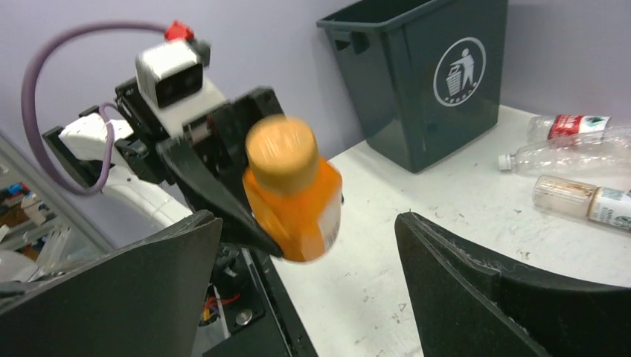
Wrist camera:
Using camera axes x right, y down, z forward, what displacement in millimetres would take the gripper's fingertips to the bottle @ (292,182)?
[-8, -16, 27]
